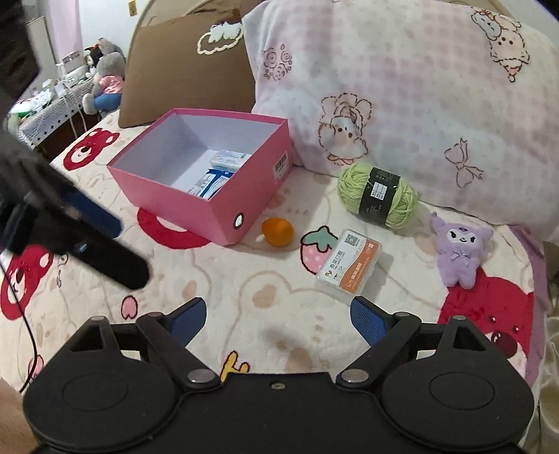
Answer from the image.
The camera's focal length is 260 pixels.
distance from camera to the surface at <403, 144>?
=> Roughly 360mm from the viewpoint.
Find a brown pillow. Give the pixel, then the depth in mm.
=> <189, 66>, 540mm
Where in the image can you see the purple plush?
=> <458, 248>
